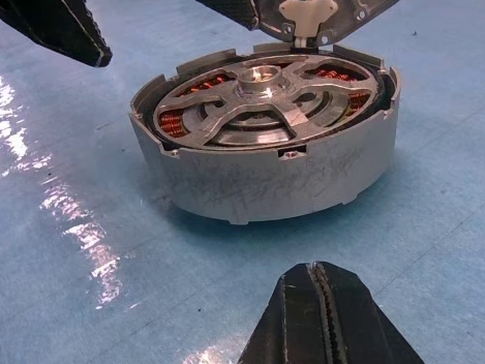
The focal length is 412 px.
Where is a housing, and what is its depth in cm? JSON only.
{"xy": [271, 173], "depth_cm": 13.1}
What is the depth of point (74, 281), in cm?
15.0
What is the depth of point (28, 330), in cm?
13.6
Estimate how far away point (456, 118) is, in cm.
20.2
